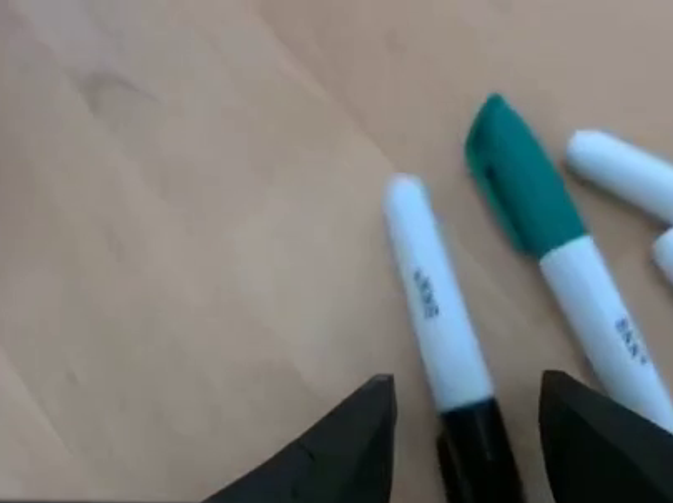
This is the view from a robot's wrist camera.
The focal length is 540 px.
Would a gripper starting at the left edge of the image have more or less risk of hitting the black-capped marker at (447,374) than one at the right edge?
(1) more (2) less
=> 2
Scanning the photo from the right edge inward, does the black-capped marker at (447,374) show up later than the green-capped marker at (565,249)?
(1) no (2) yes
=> 2
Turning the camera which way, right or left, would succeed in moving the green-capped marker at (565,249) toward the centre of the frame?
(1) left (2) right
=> 2
